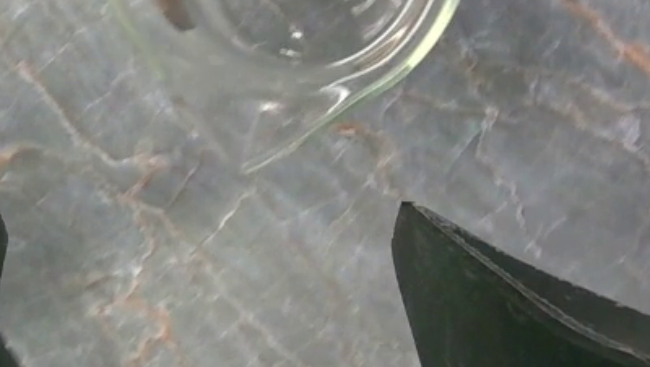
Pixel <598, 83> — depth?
10.6 inches
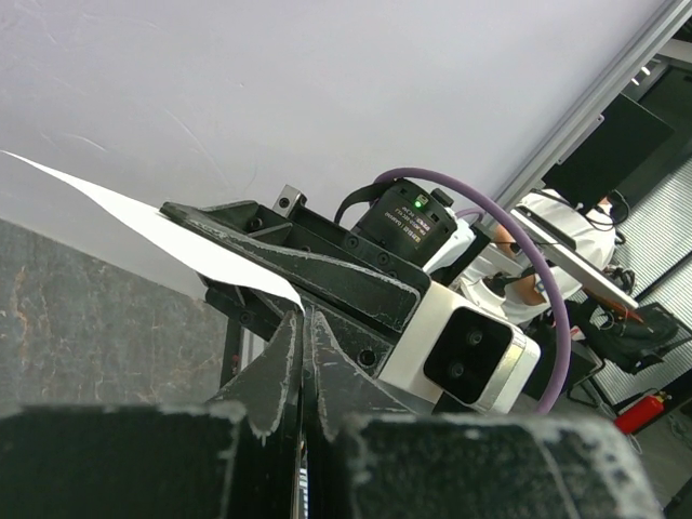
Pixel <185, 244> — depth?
6.8 inches
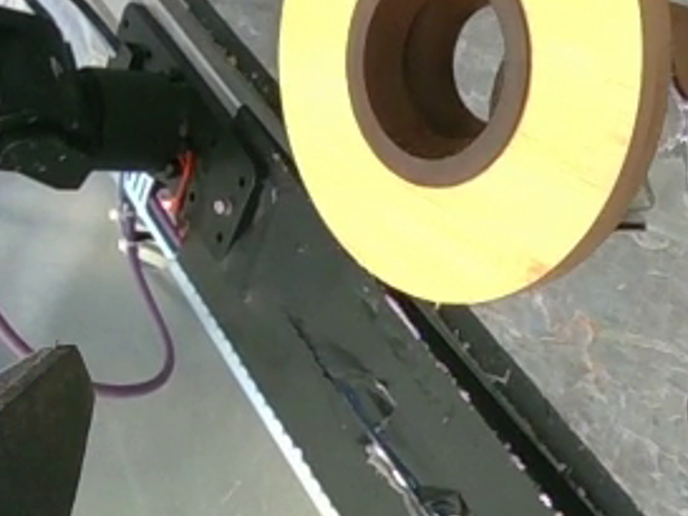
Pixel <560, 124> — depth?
9.4 inches
